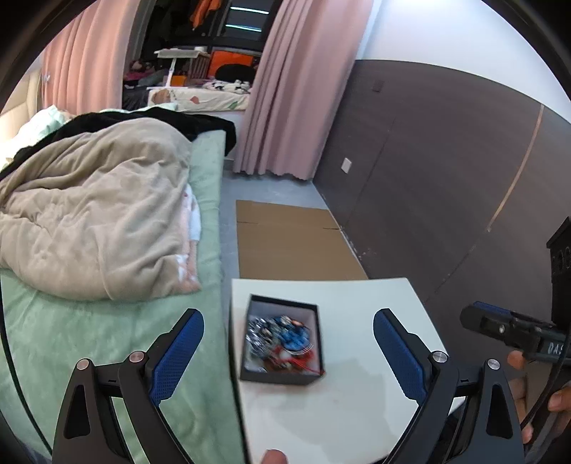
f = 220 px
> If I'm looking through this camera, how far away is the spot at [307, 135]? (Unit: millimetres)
Its depth is about 1500 millimeters.
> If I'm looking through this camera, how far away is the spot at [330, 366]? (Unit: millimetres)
Its depth is about 310 millimeters.
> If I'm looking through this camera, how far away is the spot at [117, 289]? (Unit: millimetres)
Its depth is about 247 millimeters.
